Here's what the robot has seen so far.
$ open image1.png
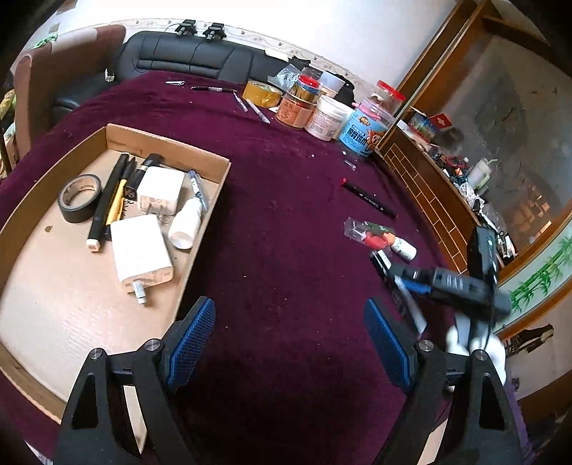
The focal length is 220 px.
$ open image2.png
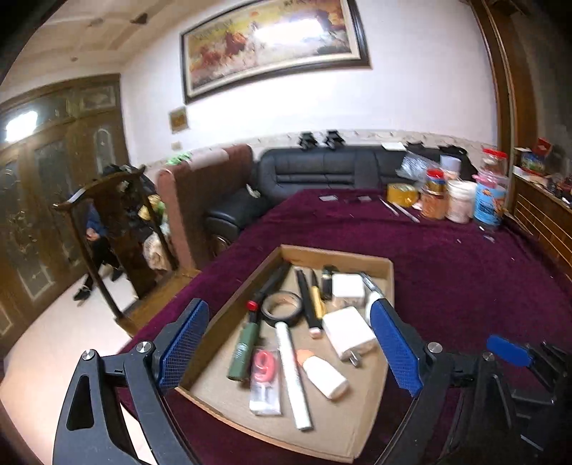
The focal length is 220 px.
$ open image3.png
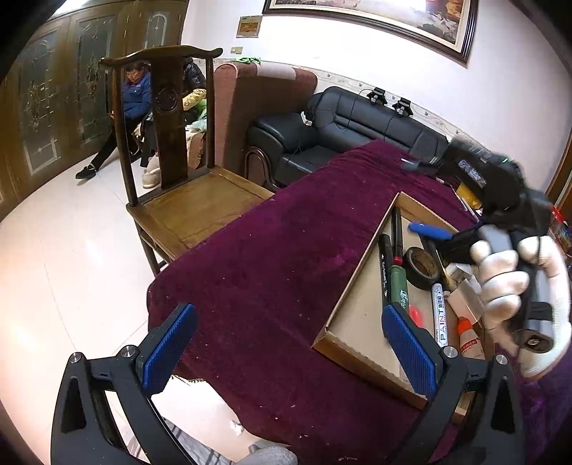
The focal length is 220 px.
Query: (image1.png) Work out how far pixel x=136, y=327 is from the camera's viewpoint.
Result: 13.2 centimetres
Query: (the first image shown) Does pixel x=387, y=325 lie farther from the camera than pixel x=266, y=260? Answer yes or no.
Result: no
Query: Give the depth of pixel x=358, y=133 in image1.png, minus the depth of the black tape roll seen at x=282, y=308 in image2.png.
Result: 16.7 centimetres
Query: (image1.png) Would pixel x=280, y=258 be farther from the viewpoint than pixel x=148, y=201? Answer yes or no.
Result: yes
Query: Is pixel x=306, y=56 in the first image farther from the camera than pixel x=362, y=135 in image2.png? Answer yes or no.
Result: no
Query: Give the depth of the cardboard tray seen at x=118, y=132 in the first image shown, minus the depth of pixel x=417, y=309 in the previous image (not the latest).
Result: -7.2 centimetres
